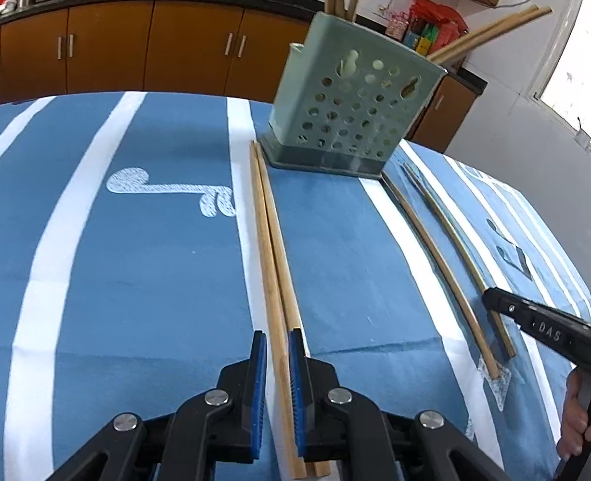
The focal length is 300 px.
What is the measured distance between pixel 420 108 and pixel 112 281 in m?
0.292

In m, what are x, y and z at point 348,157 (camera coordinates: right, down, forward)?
(0.052, -0.081, 0.281)

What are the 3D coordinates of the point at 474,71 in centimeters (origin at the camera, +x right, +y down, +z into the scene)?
(126.4, -120.3, 155.1)

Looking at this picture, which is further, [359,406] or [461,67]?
[461,67]

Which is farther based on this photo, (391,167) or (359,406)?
(391,167)

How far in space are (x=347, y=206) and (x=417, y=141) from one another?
1.822m

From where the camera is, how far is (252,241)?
19.2cm

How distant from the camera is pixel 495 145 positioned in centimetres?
151.4

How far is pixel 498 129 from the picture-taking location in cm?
147.5

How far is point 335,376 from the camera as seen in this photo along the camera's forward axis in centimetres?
8.7

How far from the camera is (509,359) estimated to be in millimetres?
196

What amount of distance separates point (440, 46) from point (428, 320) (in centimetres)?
201.7

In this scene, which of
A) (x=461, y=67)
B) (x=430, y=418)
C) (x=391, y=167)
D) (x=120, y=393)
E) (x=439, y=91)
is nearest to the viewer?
(x=430, y=418)

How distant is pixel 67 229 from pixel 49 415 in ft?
0.379

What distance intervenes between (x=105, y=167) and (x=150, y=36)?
116.6 cm

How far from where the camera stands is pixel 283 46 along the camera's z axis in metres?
1.143

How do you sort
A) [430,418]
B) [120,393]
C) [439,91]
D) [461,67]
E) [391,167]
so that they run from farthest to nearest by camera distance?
[461,67]
[439,91]
[391,167]
[120,393]
[430,418]

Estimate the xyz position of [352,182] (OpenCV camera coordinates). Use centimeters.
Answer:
(5.7, -5.8, 29.1)

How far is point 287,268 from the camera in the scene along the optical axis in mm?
180

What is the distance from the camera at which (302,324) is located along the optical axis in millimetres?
161

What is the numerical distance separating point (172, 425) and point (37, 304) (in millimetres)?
122

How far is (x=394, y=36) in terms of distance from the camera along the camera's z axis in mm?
1599

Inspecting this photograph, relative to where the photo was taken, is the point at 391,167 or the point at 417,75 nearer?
the point at 417,75
